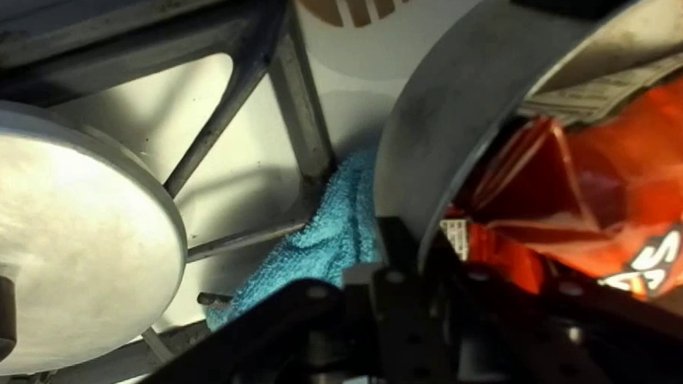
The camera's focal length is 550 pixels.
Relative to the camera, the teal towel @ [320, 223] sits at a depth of 28 cm.
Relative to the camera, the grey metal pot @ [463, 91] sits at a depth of 14 cm.
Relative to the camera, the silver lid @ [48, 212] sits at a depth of 21 cm.
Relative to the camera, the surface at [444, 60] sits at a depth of 16 cm.
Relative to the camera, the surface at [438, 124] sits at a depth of 15 cm.
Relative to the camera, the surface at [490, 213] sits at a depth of 16 cm.
